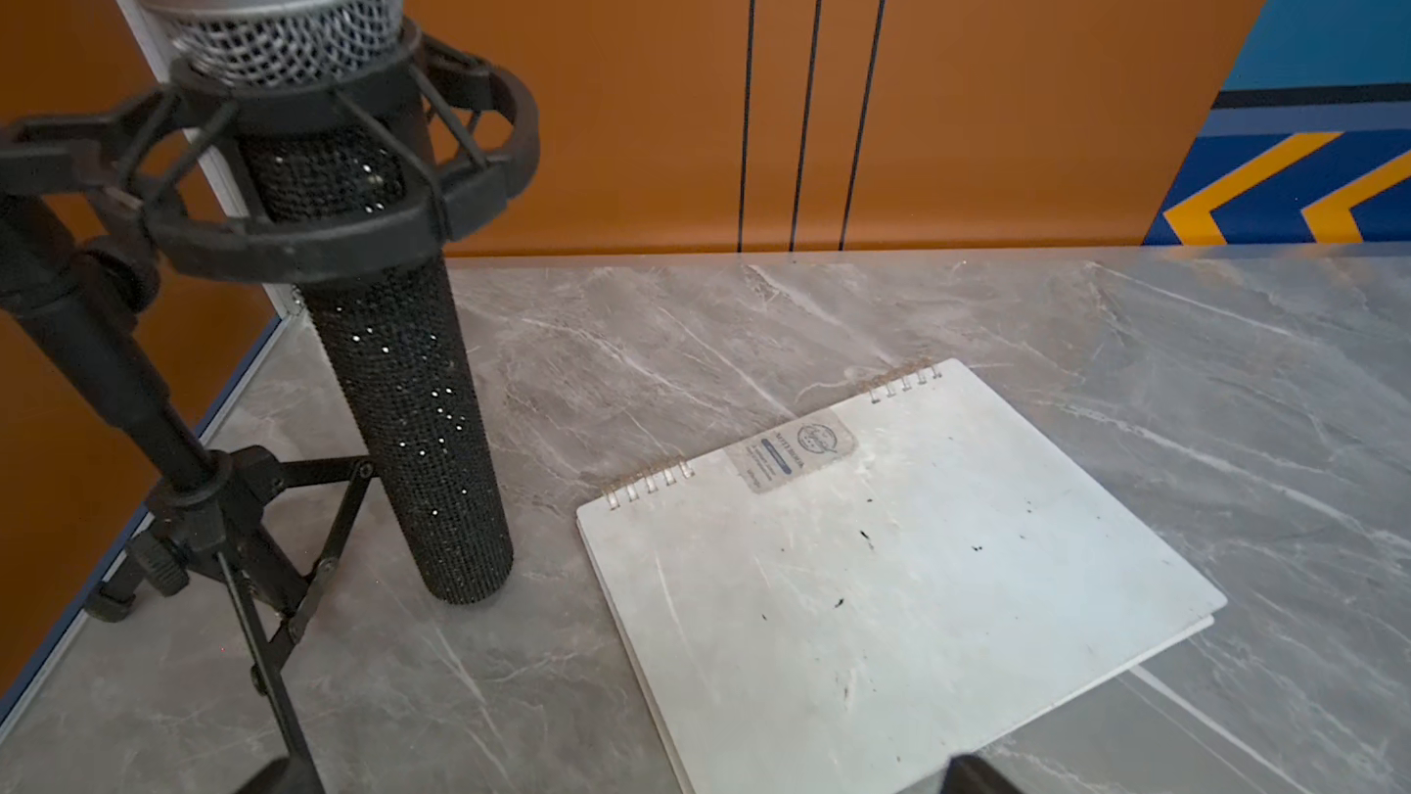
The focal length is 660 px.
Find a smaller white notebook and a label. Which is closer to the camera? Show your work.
Smaller white notebook: at (881, 580), depth ≈ 26.4 cm
Label: at (802, 444), depth ≈ 32.1 cm
Comparison: 26.4 < 32.1
Closer to the camera: smaller white notebook
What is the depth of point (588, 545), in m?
0.293
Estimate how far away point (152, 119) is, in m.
0.133
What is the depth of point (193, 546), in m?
0.208
